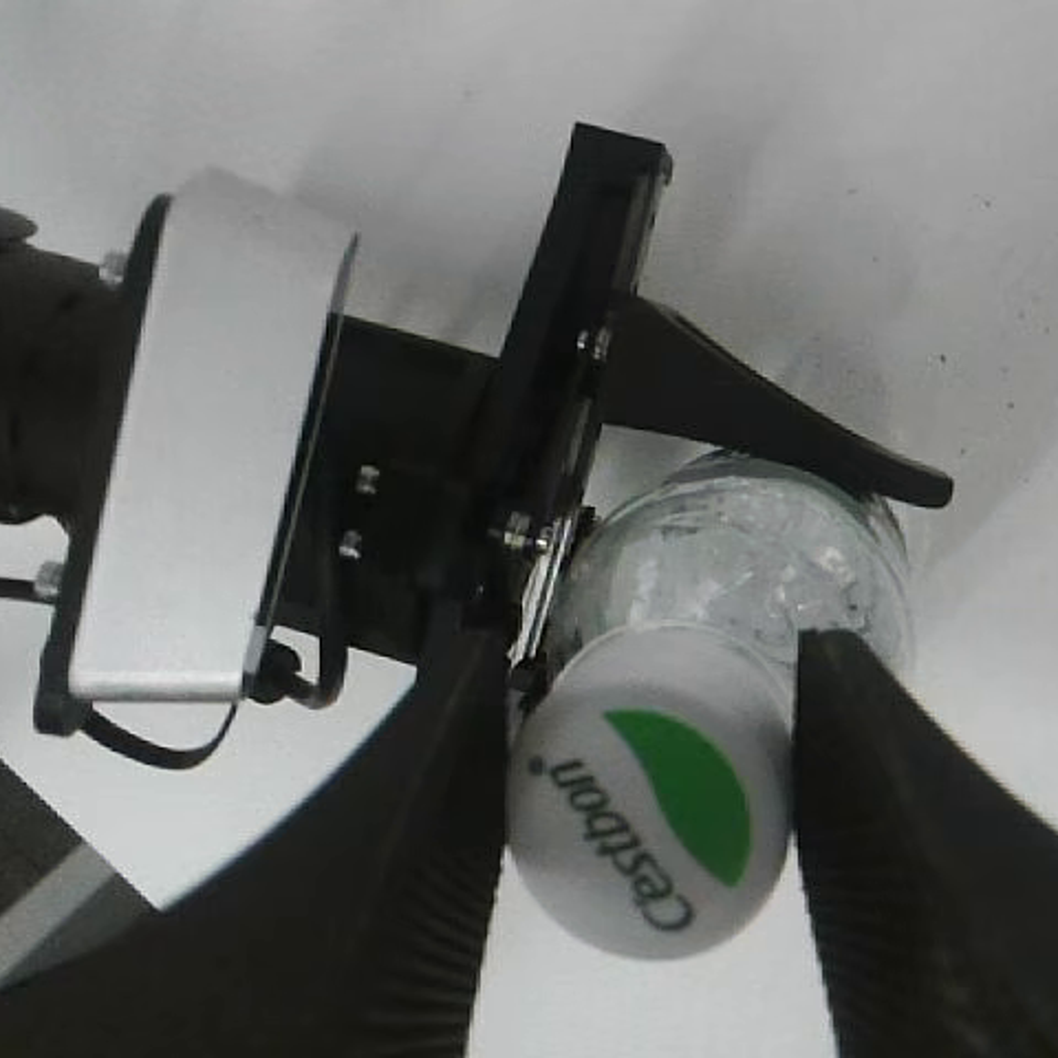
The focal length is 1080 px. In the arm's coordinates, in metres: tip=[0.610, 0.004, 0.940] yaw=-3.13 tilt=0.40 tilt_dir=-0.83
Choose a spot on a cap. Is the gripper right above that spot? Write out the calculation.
Cap: pixel (651, 823)
Spot straight below the gripper: (656, 715)
Offset right in the picture ≈ 0.004 m
Offset up in the picture ≈ -0.004 m
Picture right, in the arm's axes = (cos(yaw), sin(yaw)) = (cos(-3.13), sin(-3.13)) = (-1.000, -0.012)
Picture up, in the arm's axes = (-sin(yaw), cos(yaw)) = (0.012, -1.000)
Move = offset right × picture right + offset up × picture up = 0.004 × (-1.000, -0.012) + (-0.004) × (0.012, -1.000) = (-0.004, 0.004) m
Target = tip + move = (0.610, 0.004) + (-0.004, 0.004) = (0.606, 0.008) m
Length of the move = √((-0.004)² + 0.004²) = 0.006 m
Lined up (within 0.02 m)? 0.006 < 0.02, so yes
